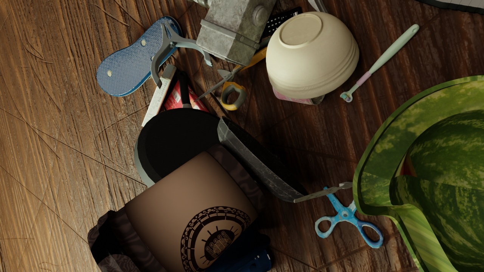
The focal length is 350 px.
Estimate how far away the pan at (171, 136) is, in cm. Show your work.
Edges: (139, 174), (217, 117)
Actual size parallel to the image plane ≈ 20.3 cm
Size in the image = √((217 - 139)² + (174 - 117)²) = 97 px
Distance = focal length × actual size / size in the image = 350 × 20.3 / 97 = 73.2 cm
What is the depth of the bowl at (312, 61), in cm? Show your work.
Edges: (266, 55), (359, 55)
Actual size parallel to the image plane ≈ 14.6 cm
Size in the image = 359 - 266 = 93 px
Distance = focal length × actual size / size in the image = 350 × 14.6 / 93 = 54.9 cm
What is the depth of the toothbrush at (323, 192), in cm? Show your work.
Edges: (293, 201), (352, 183)
Actual size parallel to the image plane ≈ 9.6 cm
Size in the image = √((352 - 293)² + (201 - 183)²) = 62 px
Distance = focal length × actual size / size in the image = 350 × 9.6 / 62 = 54.2 cm
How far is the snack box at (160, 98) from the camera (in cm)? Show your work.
Edges: (169, 63), (143, 126)
Actual size parallel to the image plane ≈ 16.7 cm
Size in the image = √((169 - 143)² + (126 - 63)²) = 68 px
Distance = focal length × actual size / size in the image = 350 × 16.7 / 68 = 86.0 cm
